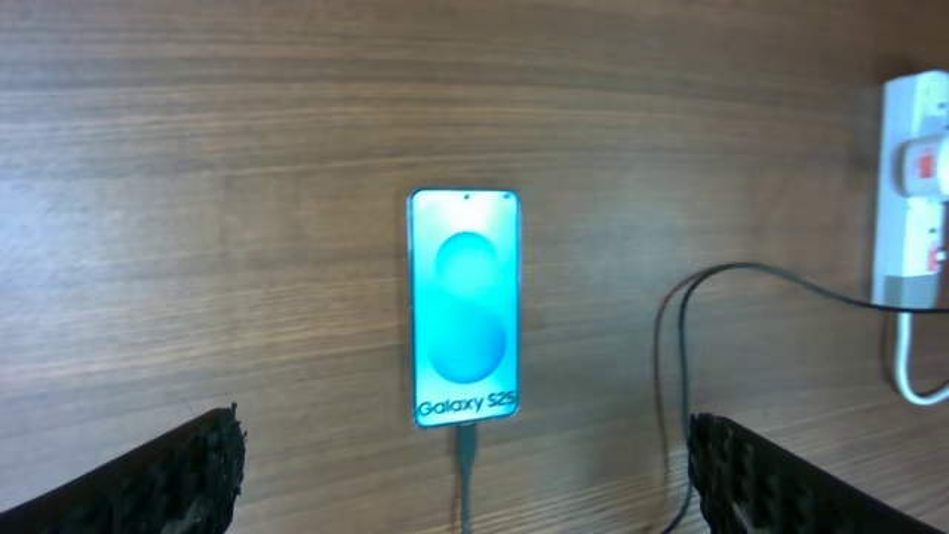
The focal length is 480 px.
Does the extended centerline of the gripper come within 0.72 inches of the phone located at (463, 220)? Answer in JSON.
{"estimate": false}
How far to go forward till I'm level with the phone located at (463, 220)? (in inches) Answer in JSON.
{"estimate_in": 8.0}
